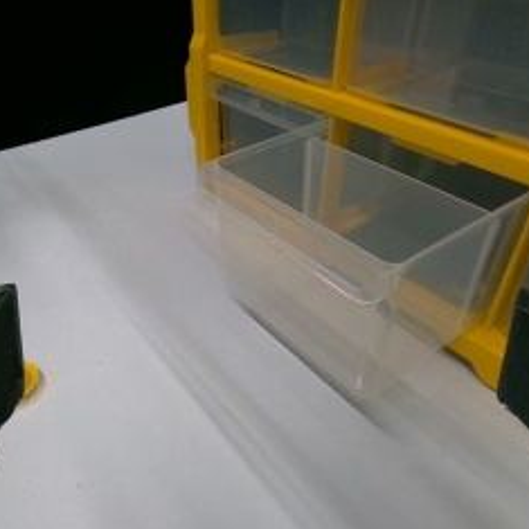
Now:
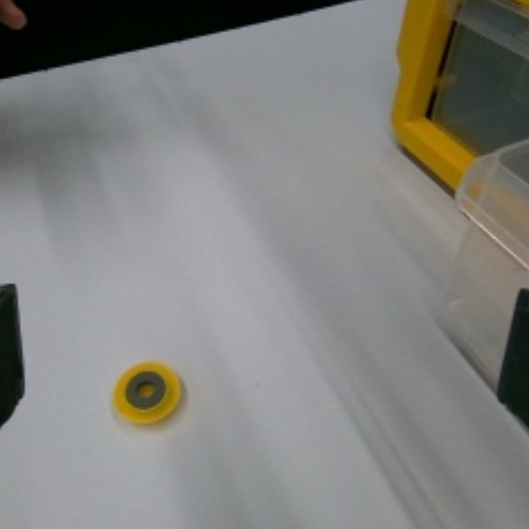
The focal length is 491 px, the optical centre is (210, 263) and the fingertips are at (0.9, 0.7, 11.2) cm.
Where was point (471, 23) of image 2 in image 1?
[225, 100]
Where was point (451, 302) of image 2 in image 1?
[234, 278]
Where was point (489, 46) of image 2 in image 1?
[243, 115]
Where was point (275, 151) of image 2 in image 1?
[115, 210]
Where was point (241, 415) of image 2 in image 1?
[91, 385]
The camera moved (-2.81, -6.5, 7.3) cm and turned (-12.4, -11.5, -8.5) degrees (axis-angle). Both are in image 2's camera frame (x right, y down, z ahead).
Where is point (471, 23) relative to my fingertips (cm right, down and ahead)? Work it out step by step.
Same point in image 1: (225, 100)
Lens distortion: small
Without the rotation = (225, 100) rotated by (12.4, 11.5, 8.5) degrees = (369, -25)
Shift in x = 369 - 471 = -102 px
Pixels from centre = 369 - 210 = 159 px
Depth = (focal length · move right - pixels from centre · move ahead) / shift = (491 · (-2.81) - 159 · 7.3) / (-102) = (-1379.71 - 1160.7) / (-102) = -2540.41 / (-102) = 24.9 cm
Right of the camera ≈ 13.4 cm
Down from the camera ≈ -12.3 cm
From the fingertips = (right, down, depth) - fingertips = (13.4, -12.3, 24.9) - (0.9, 0.7, 11.2) = (12.5, -13.0, 13.7) cm
Between the fingers? no
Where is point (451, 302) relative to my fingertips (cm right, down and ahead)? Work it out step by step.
Same point in image 1: (234, 278)
Lens distortion: small
Without the rotation = (234, 278) rotated by (12.4, 11.5, 8.5) degrees = (342, 181)
Shift in y = 181 - 302 = -121 px
Pixels from centre = 181 - 263 = -82 px
Depth = (focal length · move down - pixels from centre · move ahead) / shift = (491 · (-6.5) - (-82) · 7.3) / (-121) = (-3191.5 - (-598.6)) / (-121) = -2592.9 / (-121) = 21.4 cm
Right of the camera = (x - centre x) · depth / focal length = (451 - 210) · 21.4 / 491 = 10.5 cm
Down from the camera = (y - centre y) · depth / focal length = (302 - 263) · 21.4 / 491 = 1.7 cm
From the fingertips = (right, down, depth) - fingertips = (10.5, 1.7, 21.4) - (0.9, 0.7, 11.2) = (9.6, 1.0, 10.2) cm
Between the fingers? no
